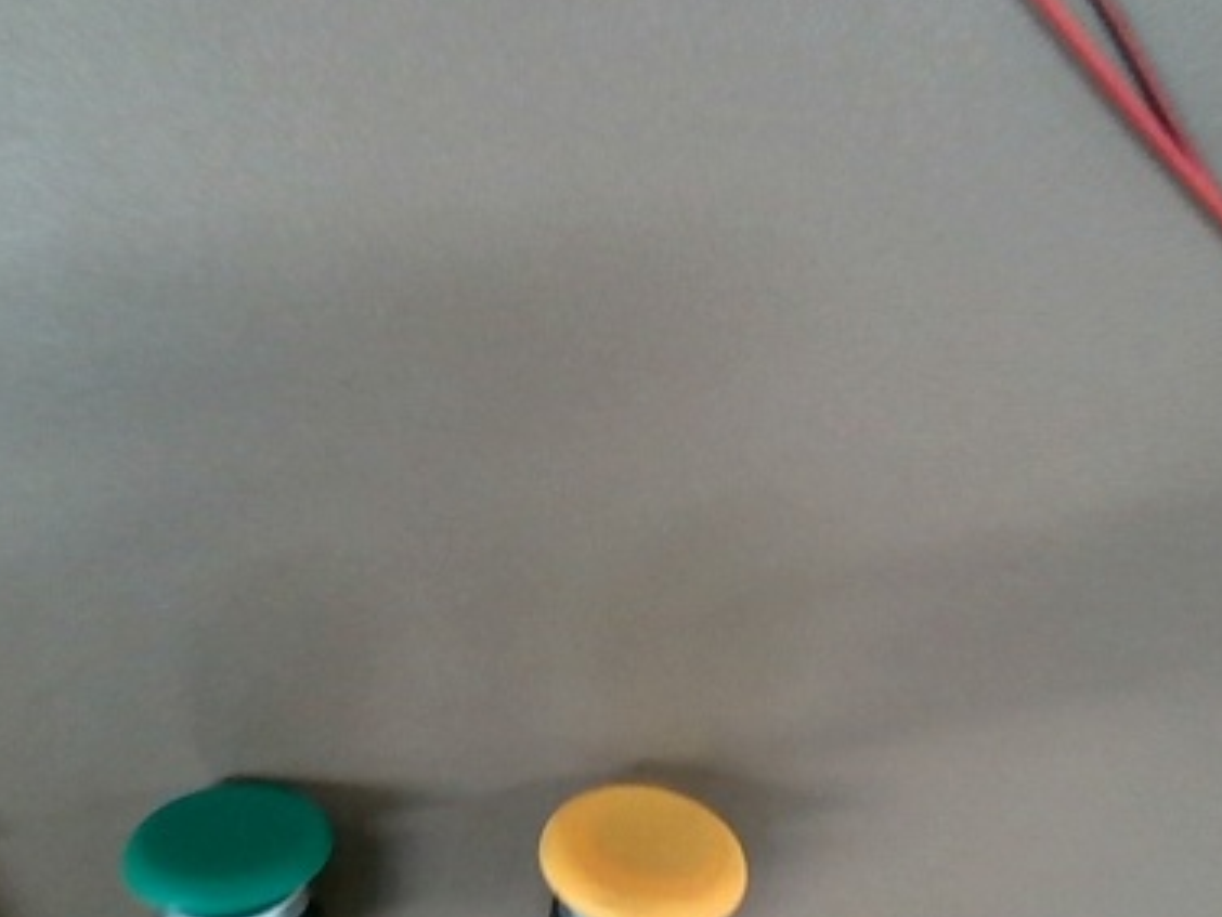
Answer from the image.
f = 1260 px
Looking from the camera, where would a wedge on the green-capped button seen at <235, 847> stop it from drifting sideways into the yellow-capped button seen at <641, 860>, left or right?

right

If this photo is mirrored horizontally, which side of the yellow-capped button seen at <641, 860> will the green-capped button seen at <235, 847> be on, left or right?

right

